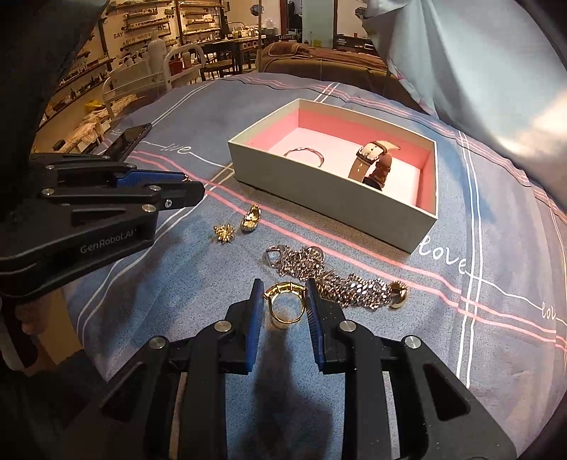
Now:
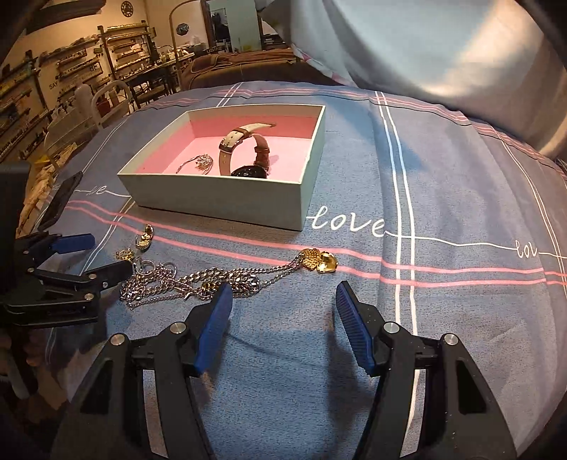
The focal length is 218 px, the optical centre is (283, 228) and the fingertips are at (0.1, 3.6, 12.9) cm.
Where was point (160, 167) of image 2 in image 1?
[266, 146]
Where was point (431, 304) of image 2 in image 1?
[483, 336]
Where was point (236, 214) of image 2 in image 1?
[355, 221]
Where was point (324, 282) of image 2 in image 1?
[426, 301]
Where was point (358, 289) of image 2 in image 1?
[444, 312]
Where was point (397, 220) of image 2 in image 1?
[471, 262]
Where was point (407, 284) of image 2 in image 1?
[471, 316]
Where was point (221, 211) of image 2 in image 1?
[340, 214]
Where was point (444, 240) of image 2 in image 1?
[499, 288]
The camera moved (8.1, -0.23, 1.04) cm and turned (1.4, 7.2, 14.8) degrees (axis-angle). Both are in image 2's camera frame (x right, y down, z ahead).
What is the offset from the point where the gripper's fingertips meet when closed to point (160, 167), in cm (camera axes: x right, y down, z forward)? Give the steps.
Match in image 1: (266, 146)
Lens distortion: too large to triangulate
Depth by eye ≈ 24.3 cm
Right of the camera ≈ -16.0 cm
Down from the camera ≈ -8.0 cm
Offset = (right, down, depth) - fingertips = (-16.0, -8.0, 24.3) - (0.1, 3.6, 12.9) = (-16.1, -11.6, 11.4) cm
Between the fingers? no
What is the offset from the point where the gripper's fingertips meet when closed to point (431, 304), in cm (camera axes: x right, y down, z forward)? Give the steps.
Match in image 1: (483, 336)
Lens distortion: too large to triangulate
Depth by eye ≈ 13.2 cm
Right of the camera ≈ 11.4 cm
Down from the camera ≈ 5.9 cm
Offset = (right, down, depth) - fingertips = (11.4, 5.9, 13.2) - (0.1, 3.6, 12.9) = (11.3, 2.3, 0.3) cm
Between the fingers? no
